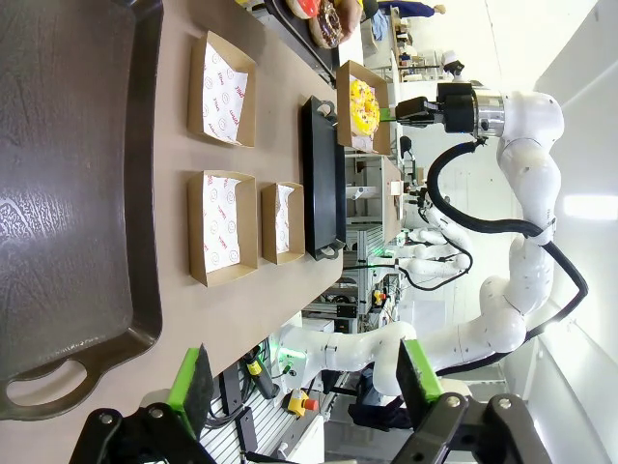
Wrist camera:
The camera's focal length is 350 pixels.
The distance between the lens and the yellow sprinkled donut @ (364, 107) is 0.52 m.
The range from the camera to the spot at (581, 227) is 2.33 m.
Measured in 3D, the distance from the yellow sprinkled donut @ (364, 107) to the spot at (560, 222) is 3.24 m.
